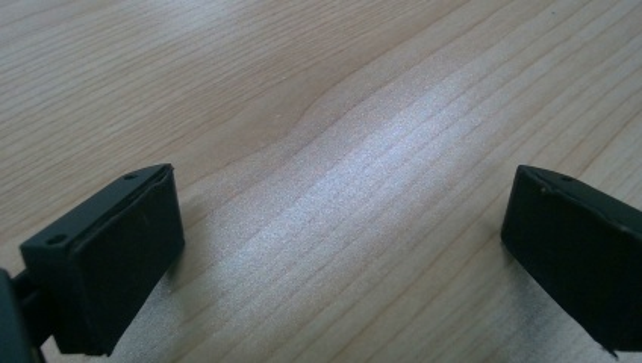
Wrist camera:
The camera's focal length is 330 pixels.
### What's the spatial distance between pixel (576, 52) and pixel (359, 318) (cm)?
13

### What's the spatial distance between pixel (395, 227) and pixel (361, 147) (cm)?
3

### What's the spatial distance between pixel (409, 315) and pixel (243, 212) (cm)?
6

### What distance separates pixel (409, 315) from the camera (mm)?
89

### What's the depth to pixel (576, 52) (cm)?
13

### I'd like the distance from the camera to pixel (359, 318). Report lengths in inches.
3

